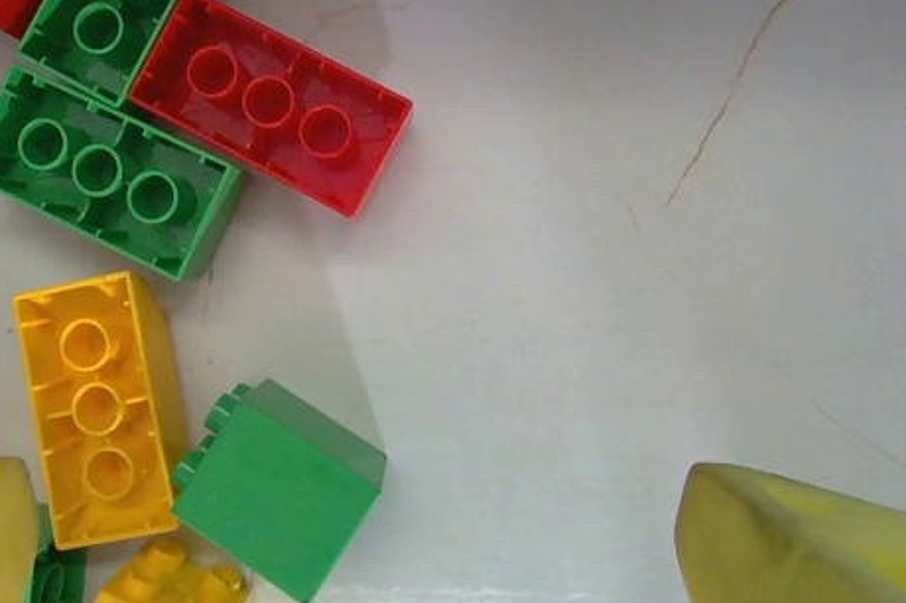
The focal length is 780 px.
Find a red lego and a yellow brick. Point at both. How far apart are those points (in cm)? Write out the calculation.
Red lego: pixel (284, 109), depth ≈ 19.2 cm
Yellow brick: pixel (109, 420), depth ≈ 19.4 cm
Offset in the image plane ≈ 8.9 cm
Depth offset = 19.4 - 19.2 = 0.2 cm
Straight-line distance = √(offset in the image plane² + depth offset²) = √(8.9² + 0.2²) = 8.9 cm
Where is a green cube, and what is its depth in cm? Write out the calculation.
Location: (280, 487)
Edge pixels: (205, 437), (351, 534)
Apparent size = √((351 - 205)² + (534 - 437)²) = 175 px
Actual size ≈ 3.9 cm
Distance from the camera = focal length × actual size / apparent size = 780 × 3.9 / 175 = 17.4 cm
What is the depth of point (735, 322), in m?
0.20
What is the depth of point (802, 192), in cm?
19.5
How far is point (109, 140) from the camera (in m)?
0.20
